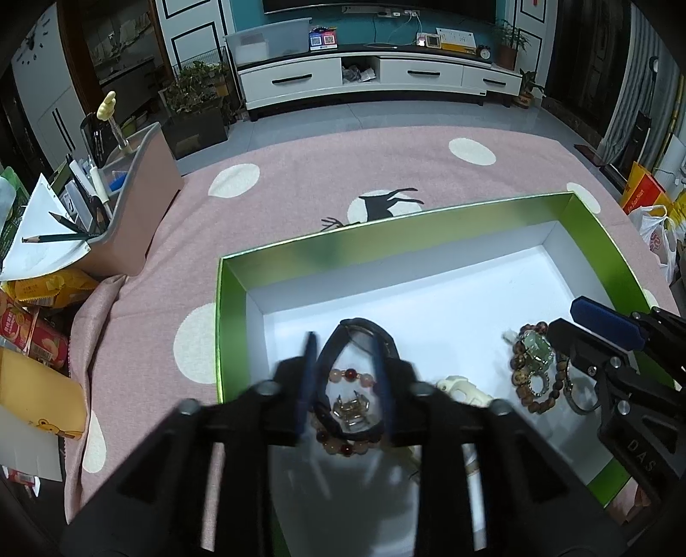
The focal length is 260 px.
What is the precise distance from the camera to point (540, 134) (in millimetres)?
1313

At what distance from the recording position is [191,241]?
0.245 m

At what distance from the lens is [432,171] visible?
285mm

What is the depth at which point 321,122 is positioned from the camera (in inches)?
52.05

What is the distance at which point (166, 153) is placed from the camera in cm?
26.2

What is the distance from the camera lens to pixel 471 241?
17.4 cm

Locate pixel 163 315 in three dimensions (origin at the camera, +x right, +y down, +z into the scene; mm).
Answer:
(-163, 40, 196)

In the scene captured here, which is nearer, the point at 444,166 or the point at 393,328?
the point at 393,328

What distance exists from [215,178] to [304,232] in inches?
6.84

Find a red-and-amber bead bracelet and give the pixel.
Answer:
(350, 446)

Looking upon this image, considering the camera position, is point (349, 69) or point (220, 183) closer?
point (220, 183)

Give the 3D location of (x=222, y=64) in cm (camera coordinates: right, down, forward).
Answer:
(-76.6, -132.0, 115.2)

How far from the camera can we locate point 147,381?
0.162 metres

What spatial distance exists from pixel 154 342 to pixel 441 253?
24.6cm

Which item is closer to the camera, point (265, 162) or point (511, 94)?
point (265, 162)

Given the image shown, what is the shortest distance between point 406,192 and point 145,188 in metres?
0.297

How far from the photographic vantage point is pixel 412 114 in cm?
136.2

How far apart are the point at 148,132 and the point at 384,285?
319 millimetres
